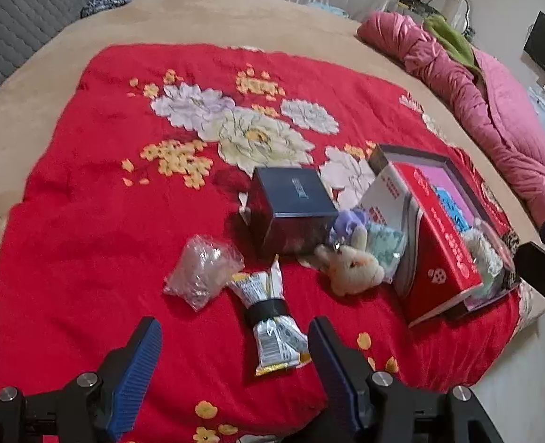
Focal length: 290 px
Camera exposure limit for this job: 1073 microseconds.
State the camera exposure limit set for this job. 1073 microseconds
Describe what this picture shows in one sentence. Black gripper fingers reach over a red floral blanket holding a small dark box, a plush toy, some packets and a red-sided box with items inside.
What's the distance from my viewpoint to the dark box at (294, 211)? 27.6cm
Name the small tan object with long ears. A plush toy
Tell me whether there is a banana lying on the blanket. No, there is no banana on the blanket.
